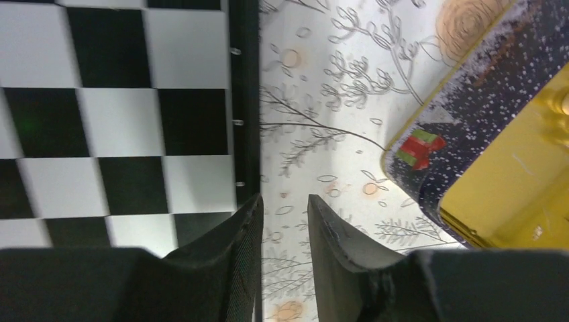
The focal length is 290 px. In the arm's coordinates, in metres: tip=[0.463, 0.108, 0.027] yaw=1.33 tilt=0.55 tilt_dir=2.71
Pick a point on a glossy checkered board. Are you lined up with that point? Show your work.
Glossy checkered board: pixel (117, 177)
Going straight down, the gripper lands at: (282, 183)
Gap right in the picture: about -0.081 m
Gap up in the picture: about 0.016 m
Picture right, in the arm's axes = (cos(yaw), sin(yaw)) = (cos(1.33), sin(1.33)) = (0.238, 0.971)
Picture up, in the arm's axes = (-sin(yaw), cos(yaw)) = (-0.971, 0.238)
Move = gap right * picture right + gap up * picture up = -0.081 * (0.238, 0.971) + 0.016 * (-0.971, 0.238) = (-0.035, -0.075) m
Goal = tip + move = (0.463, 0.108) + (-0.035, -0.075) = (0.428, 0.033) m
Distance to move = sqrt((-0.035)^2 + (-0.075)^2) = 0.083 m
Lined up (within 0.02 m)? 0.083 >= 0.02, so no
